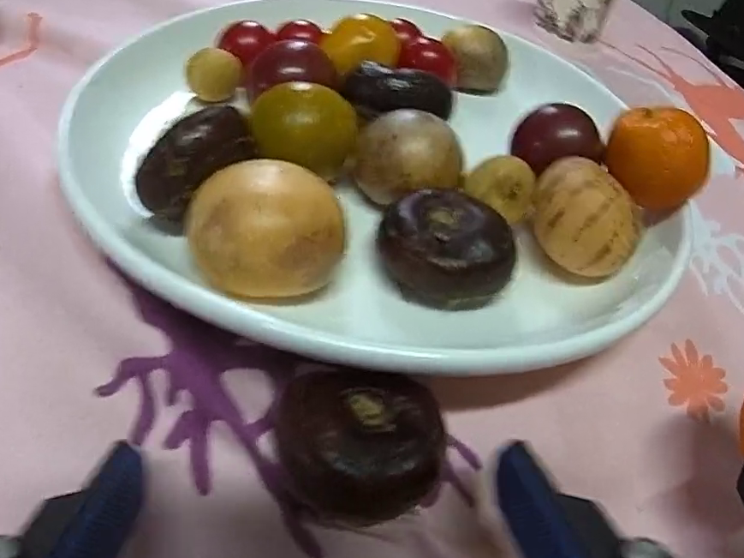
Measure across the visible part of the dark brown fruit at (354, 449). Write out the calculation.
Physical size ≈ 3.8 cm
Edge pixels: (278, 449), (444, 449)
Apparent size = 444 - 278 = 166 px
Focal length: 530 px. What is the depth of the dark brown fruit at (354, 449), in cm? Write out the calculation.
Distance from the camera = focal length * physical size / apparent size = 530 * 3.8 / 166 = 12.1 cm
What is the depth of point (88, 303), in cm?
15.7
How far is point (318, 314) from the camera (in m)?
0.152
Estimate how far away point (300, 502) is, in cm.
12.7
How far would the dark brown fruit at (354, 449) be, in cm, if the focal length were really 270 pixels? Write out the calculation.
Distance from the camera = focal length * physical size / apparent size = 270 * 3.8 / 166 = 6.2 cm
